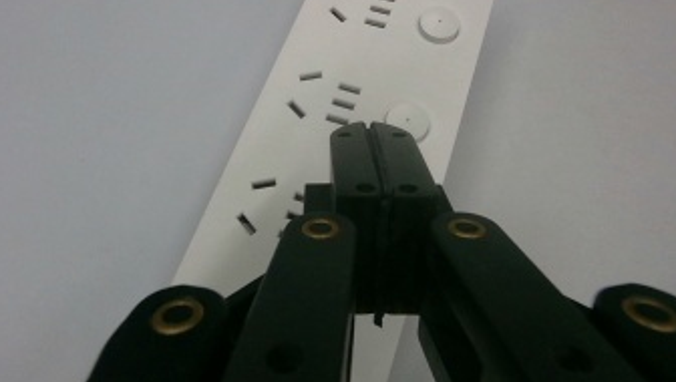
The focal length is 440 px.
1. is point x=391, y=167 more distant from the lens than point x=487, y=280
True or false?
true
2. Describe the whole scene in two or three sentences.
A black, jointed gripper with its two fingers closed reaches in from the bottom of the view. Beyond it, a white power strip with slotted sockets and round raised discs lies at an angle on a plain, pale grey surface.
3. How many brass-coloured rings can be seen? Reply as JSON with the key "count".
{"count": 4}
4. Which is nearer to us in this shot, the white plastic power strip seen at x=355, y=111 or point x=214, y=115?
white plastic power strip seen at x=355, y=111
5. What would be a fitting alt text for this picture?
A robot gripper hovers over a white power strip on a pale surface.
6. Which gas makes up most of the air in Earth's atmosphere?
Nitrogen
